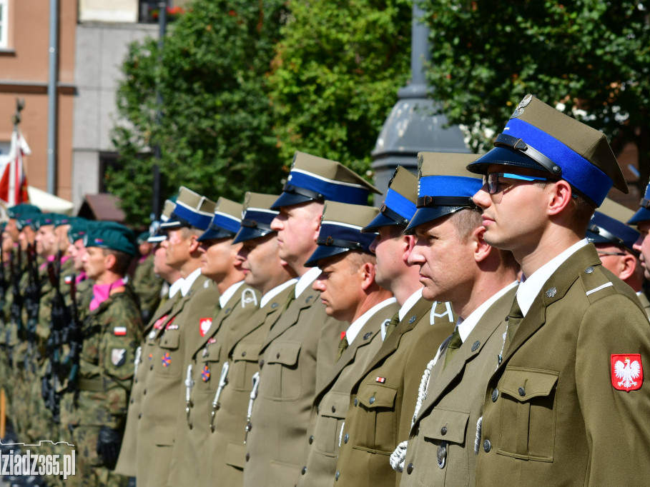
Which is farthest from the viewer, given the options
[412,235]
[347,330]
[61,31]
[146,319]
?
[61,31]

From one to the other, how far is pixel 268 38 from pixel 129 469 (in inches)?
1108

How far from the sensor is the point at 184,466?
12.4m

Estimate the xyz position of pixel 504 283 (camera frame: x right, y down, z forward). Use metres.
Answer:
(0.58, 0.13, 6.67)

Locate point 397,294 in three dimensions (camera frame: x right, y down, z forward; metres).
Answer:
(0.29, 0.20, 8.20)

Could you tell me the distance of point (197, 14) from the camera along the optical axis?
40.5 meters

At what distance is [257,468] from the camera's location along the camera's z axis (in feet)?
32.1

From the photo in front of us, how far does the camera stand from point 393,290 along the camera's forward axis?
8.26m

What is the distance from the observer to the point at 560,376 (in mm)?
5042

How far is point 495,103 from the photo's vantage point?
19.1m

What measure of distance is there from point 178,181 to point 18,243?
17.4m

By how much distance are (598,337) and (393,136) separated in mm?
8127

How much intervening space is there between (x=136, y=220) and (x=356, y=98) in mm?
8106

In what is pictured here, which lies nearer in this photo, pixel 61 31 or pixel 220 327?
pixel 220 327

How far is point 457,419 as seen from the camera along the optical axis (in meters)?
5.96

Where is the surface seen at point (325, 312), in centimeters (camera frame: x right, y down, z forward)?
(0, 32, 962)

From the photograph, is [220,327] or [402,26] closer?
[220,327]

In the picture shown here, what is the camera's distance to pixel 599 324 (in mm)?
4996

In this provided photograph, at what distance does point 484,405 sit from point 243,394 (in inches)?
219

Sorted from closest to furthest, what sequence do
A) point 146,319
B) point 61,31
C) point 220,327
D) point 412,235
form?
point 412,235, point 220,327, point 146,319, point 61,31

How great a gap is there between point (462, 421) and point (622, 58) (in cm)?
1217

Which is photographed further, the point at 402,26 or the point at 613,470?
the point at 402,26

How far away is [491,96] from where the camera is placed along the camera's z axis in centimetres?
1895
